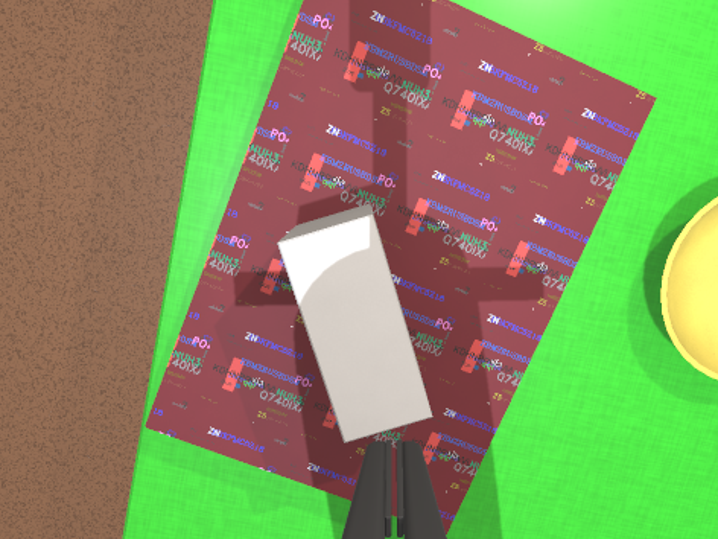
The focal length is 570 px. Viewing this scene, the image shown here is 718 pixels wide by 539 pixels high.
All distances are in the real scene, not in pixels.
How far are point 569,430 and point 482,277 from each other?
0.388 ft

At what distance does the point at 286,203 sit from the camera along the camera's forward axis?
27.4 cm

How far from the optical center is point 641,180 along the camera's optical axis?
30.1 centimetres

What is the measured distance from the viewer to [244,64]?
0.958ft

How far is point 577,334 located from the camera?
316 mm

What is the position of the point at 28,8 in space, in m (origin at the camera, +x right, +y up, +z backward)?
(-0.485, 0.383, -0.866)

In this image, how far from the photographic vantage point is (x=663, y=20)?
0.286 meters

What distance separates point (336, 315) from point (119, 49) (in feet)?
2.690

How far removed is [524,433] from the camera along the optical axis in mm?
328

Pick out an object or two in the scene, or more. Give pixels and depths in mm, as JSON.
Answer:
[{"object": "box", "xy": [355, 323], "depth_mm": 220}, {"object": "book", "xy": [457, 218], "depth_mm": 275}]

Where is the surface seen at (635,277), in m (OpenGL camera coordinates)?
(0.154, -0.005, -0.310)

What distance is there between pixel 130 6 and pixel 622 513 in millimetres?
901

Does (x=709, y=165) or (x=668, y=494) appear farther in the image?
(x=668, y=494)

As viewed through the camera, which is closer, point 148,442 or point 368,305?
point 368,305

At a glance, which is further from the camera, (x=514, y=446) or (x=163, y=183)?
(x=163, y=183)

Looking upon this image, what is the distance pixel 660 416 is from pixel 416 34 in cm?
25.4

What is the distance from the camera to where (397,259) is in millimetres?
279

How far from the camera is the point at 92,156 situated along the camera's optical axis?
904 mm
